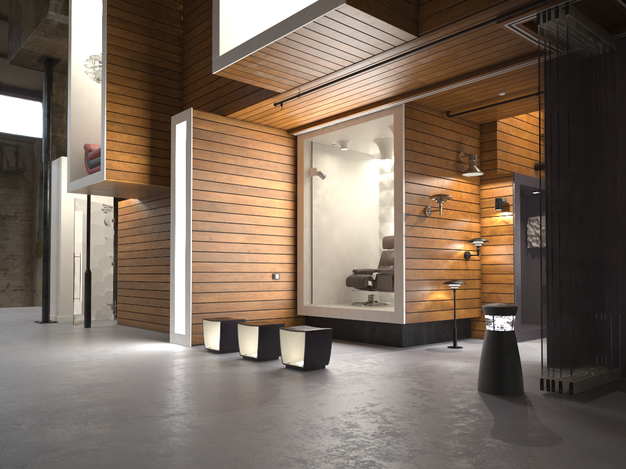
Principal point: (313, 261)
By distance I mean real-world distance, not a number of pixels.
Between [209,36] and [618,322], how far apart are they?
20.5 ft

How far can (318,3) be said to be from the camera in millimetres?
4494

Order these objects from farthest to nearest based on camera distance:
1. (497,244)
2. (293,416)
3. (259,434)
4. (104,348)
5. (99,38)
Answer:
(99,38)
(497,244)
(104,348)
(293,416)
(259,434)

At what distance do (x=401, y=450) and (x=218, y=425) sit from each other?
1151mm

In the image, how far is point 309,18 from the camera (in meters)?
4.58

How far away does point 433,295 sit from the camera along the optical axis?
6.96 metres

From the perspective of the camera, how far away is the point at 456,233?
7.32 m

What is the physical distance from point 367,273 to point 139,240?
3.95 m

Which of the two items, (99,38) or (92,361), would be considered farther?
(99,38)

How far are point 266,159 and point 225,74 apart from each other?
2069 millimetres

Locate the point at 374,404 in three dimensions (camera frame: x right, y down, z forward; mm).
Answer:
(436, 1017, 3844)

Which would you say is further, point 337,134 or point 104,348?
point 337,134

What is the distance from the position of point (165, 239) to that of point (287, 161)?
7.63 feet

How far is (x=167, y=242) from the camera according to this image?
27.9ft

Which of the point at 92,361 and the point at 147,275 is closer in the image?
the point at 92,361

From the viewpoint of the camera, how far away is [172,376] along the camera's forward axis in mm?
4904

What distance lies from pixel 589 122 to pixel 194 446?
3.82 m

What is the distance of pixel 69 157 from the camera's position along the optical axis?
8.53 meters

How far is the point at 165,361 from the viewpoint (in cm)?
577

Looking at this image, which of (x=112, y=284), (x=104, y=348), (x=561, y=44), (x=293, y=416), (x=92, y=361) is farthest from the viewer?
(x=112, y=284)

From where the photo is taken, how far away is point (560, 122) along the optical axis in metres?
4.16

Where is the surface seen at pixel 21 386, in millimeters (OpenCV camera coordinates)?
(-2399, 1031, 4450)

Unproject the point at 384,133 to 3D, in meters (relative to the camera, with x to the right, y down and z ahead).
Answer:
(1.01, -1.81, 7.65)
